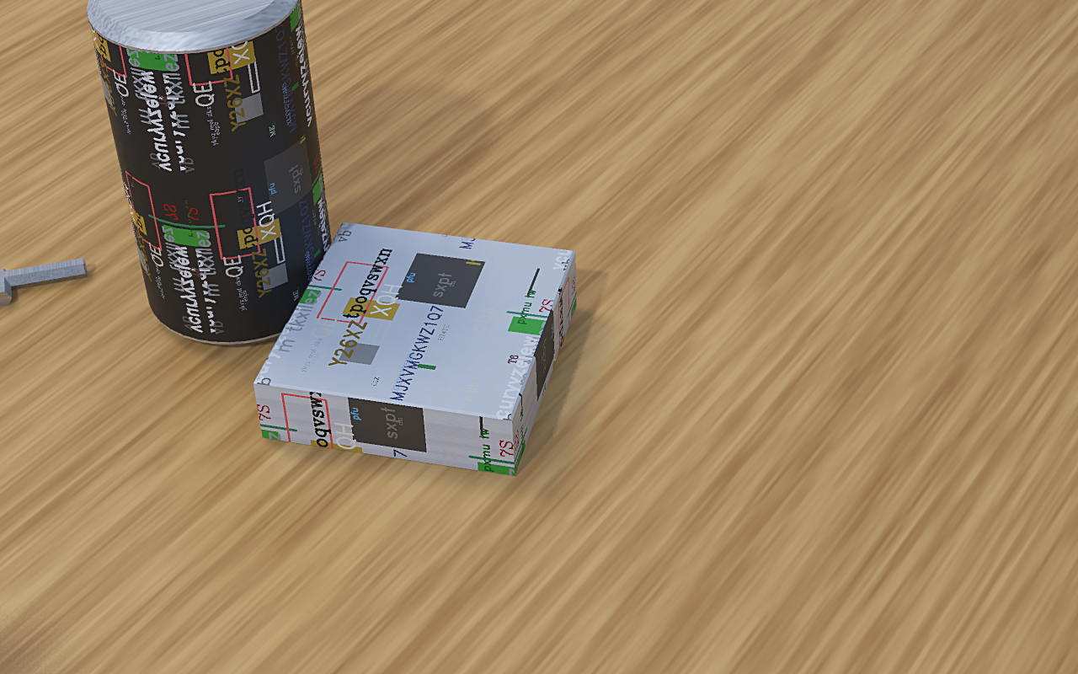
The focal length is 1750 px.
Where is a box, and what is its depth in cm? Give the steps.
Location: (420, 348)
Edge pixels: (286, 324), (554, 365)
Size in pixels = sqrt((554 - 286)**2 + (365 - 324)**2) = 271 px
Physical size ~ 8.8 cm
Depth = focal length * physical size / size in pixels = 1750 * 8.8 / 271 = 56.8 cm
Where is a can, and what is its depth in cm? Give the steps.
Location: (216, 158)
Edge pixels: (122, 178), (320, 153)
Size in pixels = sqrt((320 - 122)**2 + (178 - 153)**2) = 200 px
Physical size ~ 6.4 cm
Depth = focal length * physical size / size in pixels = 1750 * 6.4 / 200 = 56.0 cm
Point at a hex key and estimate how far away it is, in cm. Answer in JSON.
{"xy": [39, 276], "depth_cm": 62.7}
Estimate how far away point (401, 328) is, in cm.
56.7
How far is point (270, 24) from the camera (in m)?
0.53
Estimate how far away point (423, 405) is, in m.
0.54
